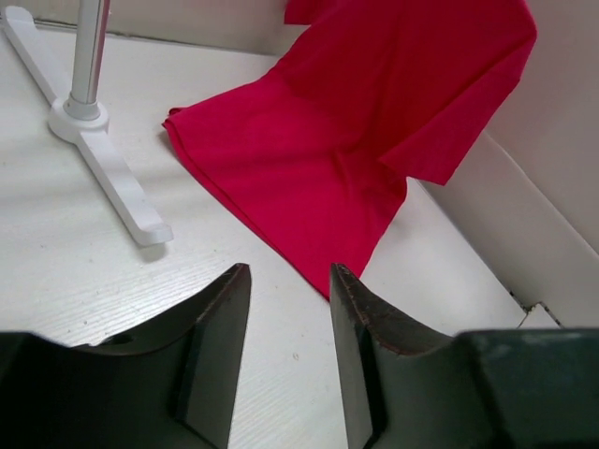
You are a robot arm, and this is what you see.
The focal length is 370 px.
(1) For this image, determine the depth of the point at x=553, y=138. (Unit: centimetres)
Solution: Estimated at 61.8 centimetres.
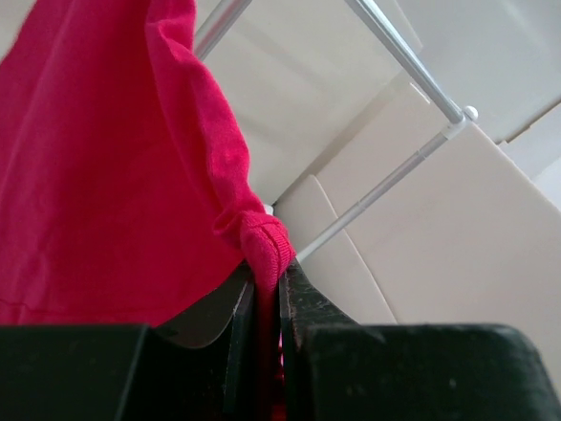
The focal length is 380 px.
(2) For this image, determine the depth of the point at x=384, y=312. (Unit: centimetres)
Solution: Estimated at 82.0 centimetres.
